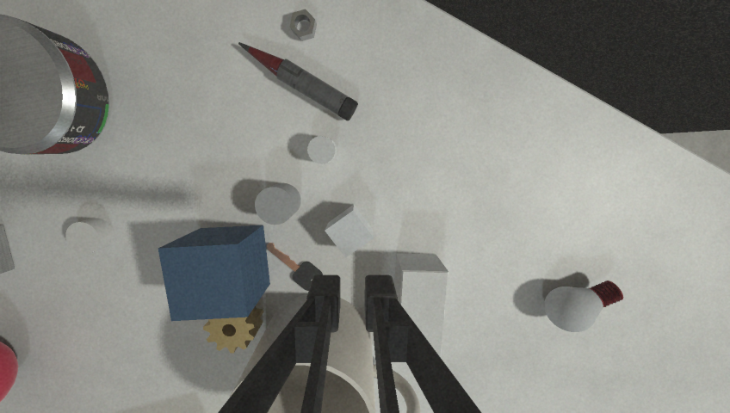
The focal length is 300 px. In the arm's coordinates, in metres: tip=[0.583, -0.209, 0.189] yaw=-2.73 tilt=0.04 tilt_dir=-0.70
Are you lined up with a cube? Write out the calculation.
Cube: pixel (349, 231)
Where the gripper would land: (356, 222)
Gap right in the picture ≈ -0.004 m
Gap up in the picture ≈ -0.006 m
Picture right, in the arm's axes = (cos(yaw), sin(yaw)) = (cos(-2.73), sin(-2.73)) = (-0.916, -0.400)
Picture up, in the arm's axes = (-sin(yaw), cos(yaw)) = (0.400, -0.916)
Move = gap right × picture right + gap up × picture up = -0.004 × (-0.916, -0.400) + (-0.006) × (0.400, -0.916) = (0.001, 0.007) m
New position = tip + move = (0.583, -0.209) + (0.001, 0.007) = (0.584, -0.202) m
Distance to move = √(0.001² + 0.007²) = 0.007 m
Lined up (within 0.02 m)? 0.007 < 0.02, so yes
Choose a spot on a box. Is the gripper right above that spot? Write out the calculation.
Box: pixel (423, 292)
Where the gripper would land: (356, 222)
Gap right in the picture ≈ 0.049 m
Gap up in the picture ≈ -0.049 m
Picture right, in the arm's axes = (cos(yaw), sin(yaw)) = (cos(-2.73), sin(-2.73)) = (-0.916, -0.400)
Picture up, in the arm's axes = (-sin(yaw), cos(yaw)) = (0.400, -0.916)
Move = gap right × picture right + gap up × picture up = 0.049 × (-0.916, -0.400) + (-0.049) × (0.400, -0.916) = (-0.064, 0.025) m
New position = tip + move = (0.583, -0.209) + (-0.064, 0.025) = (0.519, -0.184) m
Distance to move = √((-0.064)² + 0.025²) = 0.069 m
Lined up (within 0.02 m)? 0.069 ≥ 0.02, so no
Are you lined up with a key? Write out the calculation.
Key: pixel (300, 270)
Where the gripper would land: (356, 222)
Gap right in the picture ≈ -0.045 m
Gap up in the picture ≈ -0.047 m
Picture right, in the arm's axes = (cos(yaw), sin(yaw)) = (cos(-2.73), sin(-2.73)) = (-0.916, -0.400)
Picture up, in the arm's axes = (-sin(yaw), cos(yaw)) = (0.400, -0.916)
Move = gap right × picture right + gap up × picture up = -0.045 × (-0.916, -0.400) + (-0.047) × (0.400, -0.916) = (0.022, 0.061) m
New position = tip + move = (0.583, -0.209) + (0.022, 0.061) = (0.605, -0.148) m
Distance to move = √(0.022² + 0.061²) = 0.065 m
Lined up (within 0.02 m)? 0.065 ≥ 0.02, so no
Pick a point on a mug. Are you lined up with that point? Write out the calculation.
Mug: pixel (341, 361)
Where the gripper would land: (356, 222)
Gap right in the picture ≈ -0.007 m
Gap up in the picture ≈ -0.074 m
Picture right, in the arm's axes = (cos(yaw), sin(yaw)) = (cos(-2.73), sin(-2.73)) = (-0.916, -0.400)
Picture up, in the arm's axes = (-sin(yaw), cos(yaw)) = (0.400, -0.916)
Move = gap right × picture right + gap up × picture up = -0.007 × (-0.916, -0.400) + (-0.074) × (0.400, -0.916) = (-0.023, 0.071) m
New position = tip + move = (0.583, -0.209) + (-0.023, 0.071) = (0.560, -0.138) m
Distance to move = √((-0.023)² + 0.071²) = 0.075 m
Lined up (within 0.02 m)? 0.075 ≥ 0.02, so no
